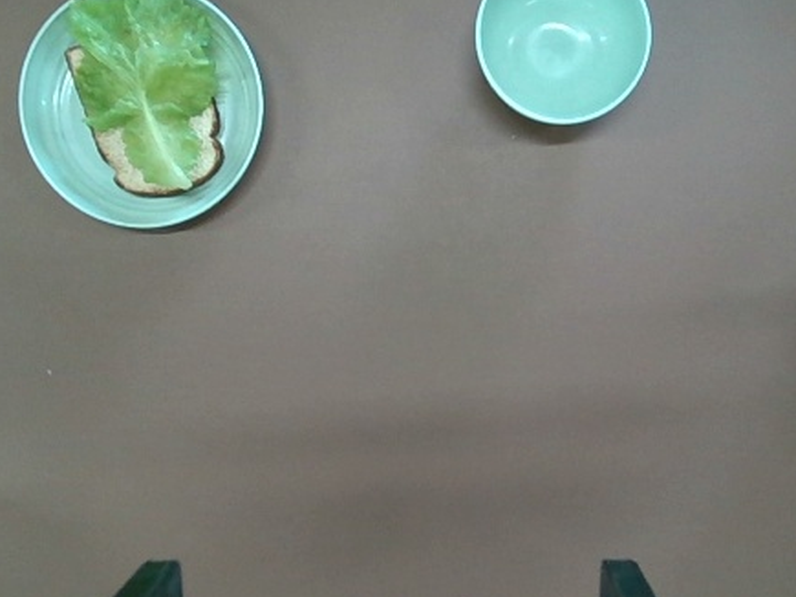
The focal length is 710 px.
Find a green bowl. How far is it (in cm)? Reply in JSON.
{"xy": [564, 24], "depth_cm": 58.0}
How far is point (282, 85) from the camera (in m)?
0.597
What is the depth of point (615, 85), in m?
0.568
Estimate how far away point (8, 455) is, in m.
0.620
